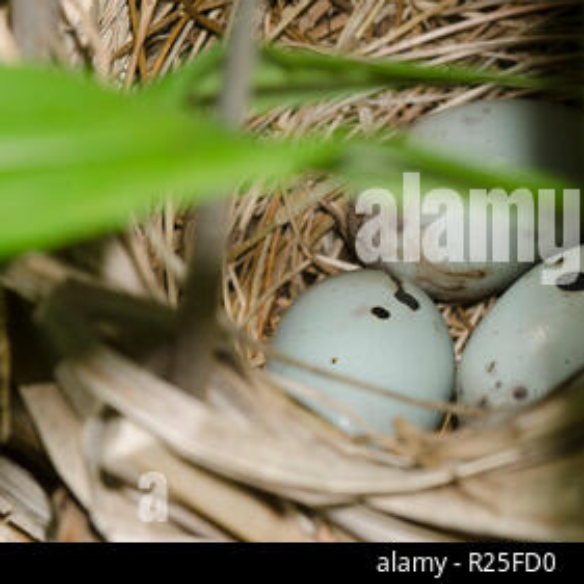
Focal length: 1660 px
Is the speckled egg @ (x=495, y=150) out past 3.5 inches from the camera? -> yes
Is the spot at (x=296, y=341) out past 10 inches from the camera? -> no
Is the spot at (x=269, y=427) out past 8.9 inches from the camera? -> no
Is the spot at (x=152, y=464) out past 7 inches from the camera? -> no
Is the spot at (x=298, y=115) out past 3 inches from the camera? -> yes
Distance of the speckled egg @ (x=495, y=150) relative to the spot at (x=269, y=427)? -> 0.052 meters
